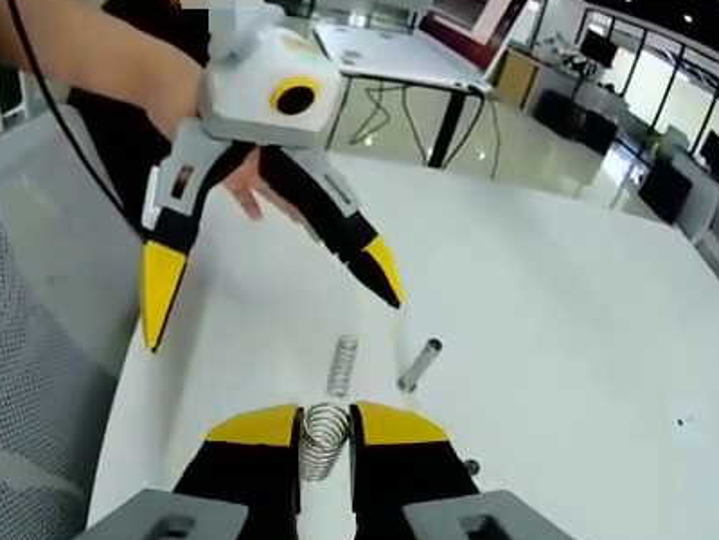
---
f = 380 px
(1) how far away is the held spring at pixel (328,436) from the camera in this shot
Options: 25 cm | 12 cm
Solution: 12 cm
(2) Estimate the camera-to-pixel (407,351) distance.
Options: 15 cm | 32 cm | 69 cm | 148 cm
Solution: 32 cm
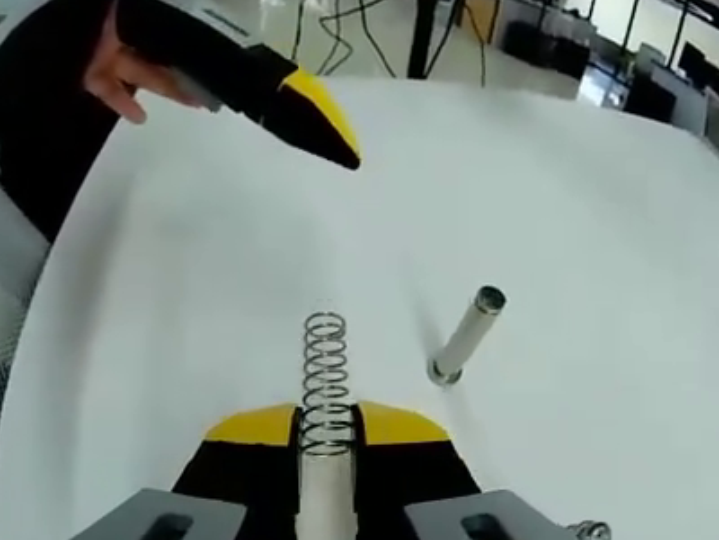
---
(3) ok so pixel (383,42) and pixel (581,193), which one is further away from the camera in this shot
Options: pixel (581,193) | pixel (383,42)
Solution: pixel (383,42)
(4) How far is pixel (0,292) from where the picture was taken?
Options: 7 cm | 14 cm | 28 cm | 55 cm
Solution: 14 cm
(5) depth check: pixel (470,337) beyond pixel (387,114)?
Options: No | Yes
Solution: No
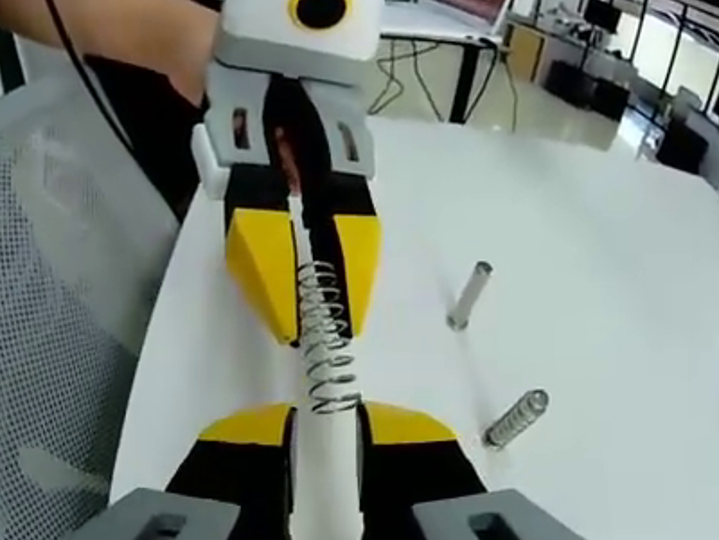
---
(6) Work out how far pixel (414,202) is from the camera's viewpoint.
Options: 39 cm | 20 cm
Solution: 39 cm
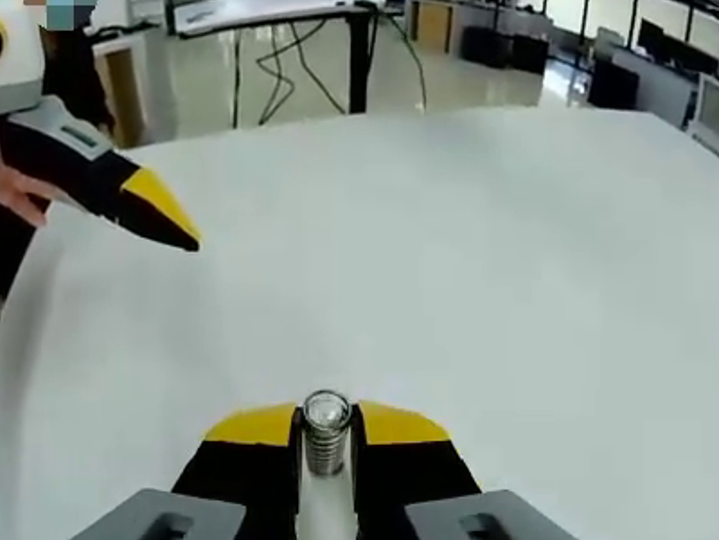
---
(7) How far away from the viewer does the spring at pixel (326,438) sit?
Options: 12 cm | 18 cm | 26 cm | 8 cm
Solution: 12 cm
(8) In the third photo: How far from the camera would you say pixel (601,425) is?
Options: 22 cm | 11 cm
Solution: 22 cm
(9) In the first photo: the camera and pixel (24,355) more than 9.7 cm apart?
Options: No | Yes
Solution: Yes
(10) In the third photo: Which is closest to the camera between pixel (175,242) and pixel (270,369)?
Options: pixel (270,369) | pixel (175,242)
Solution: pixel (270,369)
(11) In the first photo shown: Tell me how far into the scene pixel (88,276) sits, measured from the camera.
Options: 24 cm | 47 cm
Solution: 24 cm
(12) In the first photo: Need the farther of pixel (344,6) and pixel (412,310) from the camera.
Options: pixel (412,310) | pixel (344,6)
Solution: pixel (344,6)
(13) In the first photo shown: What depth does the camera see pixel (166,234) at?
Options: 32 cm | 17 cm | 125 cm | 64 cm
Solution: 17 cm
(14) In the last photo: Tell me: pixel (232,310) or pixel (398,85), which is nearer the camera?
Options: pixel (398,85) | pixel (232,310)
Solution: pixel (232,310)
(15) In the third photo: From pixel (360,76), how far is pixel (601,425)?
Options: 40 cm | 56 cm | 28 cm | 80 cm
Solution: 28 cm
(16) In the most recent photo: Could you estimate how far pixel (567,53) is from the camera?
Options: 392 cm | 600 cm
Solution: 392 cm
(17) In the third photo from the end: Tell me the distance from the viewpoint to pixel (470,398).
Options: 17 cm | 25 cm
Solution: 17 cm
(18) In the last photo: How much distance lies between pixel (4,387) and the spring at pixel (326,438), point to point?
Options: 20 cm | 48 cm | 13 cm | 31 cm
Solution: 20 cm
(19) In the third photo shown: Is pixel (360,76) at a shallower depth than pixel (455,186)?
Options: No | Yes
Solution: Yes
